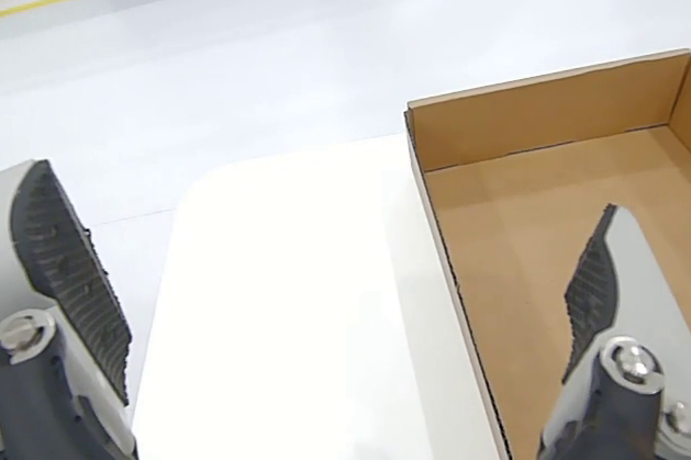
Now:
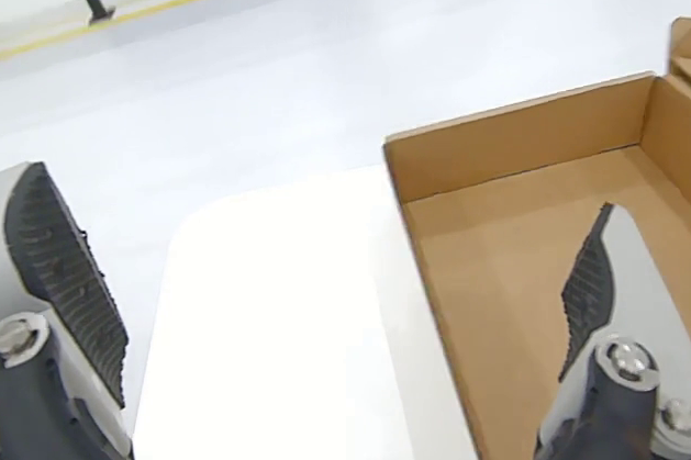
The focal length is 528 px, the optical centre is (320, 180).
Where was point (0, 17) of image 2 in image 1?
out of view
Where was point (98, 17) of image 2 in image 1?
out of view
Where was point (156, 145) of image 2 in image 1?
[158, 112]
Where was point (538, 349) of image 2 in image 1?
[555, 330]
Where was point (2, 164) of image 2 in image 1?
[2, 124]
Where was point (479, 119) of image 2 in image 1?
[506, 90]
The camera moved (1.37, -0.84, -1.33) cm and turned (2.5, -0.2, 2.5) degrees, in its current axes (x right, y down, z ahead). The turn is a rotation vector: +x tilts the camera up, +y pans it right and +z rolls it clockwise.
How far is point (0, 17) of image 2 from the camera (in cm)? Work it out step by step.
Same point in image 1: out of view, so can't triangulate
Estimated depth ≈ 285.4 cm
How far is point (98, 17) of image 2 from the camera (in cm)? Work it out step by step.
Same point in image 1: out of view, so can't triangulate
Estimated depth ≈ 287.9 cm
